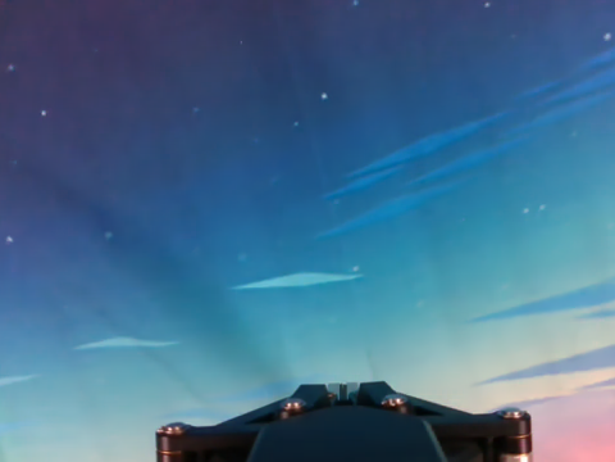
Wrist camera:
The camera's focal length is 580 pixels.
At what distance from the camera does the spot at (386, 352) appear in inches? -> 11.9 in
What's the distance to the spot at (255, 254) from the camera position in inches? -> 11.8 in
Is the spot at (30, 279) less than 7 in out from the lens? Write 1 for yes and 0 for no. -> 0
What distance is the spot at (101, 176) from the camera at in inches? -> 11.8 in
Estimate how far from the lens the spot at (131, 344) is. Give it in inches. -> 12.2 in
